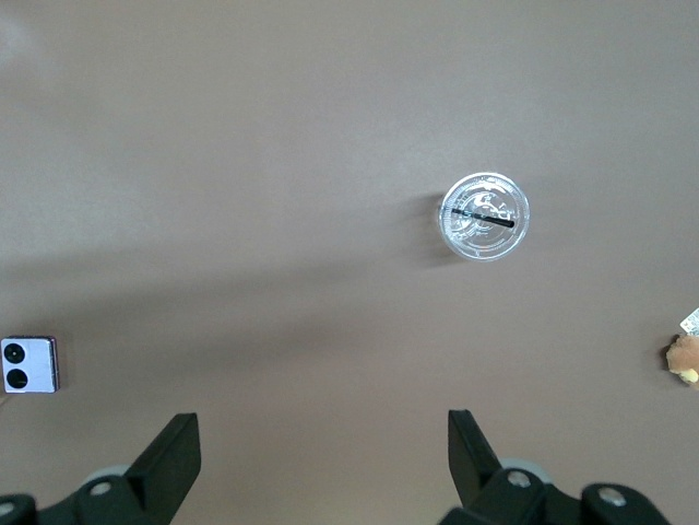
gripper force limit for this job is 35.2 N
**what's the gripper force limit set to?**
the gripper force limit is 35.2 N.

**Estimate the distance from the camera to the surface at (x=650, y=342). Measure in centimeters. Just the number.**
61.4

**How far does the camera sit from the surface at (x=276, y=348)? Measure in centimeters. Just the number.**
63.5

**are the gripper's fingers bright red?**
black

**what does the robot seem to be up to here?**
it looks like the open gripper is hovering over a few scattered items, maybe about to pick one up.

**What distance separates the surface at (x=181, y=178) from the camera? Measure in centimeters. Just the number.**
60.3

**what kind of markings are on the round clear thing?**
it has raised or printed marks arranged in a ring, with a dark stick-like line across it.

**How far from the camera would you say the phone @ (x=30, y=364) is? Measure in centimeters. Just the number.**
63.3

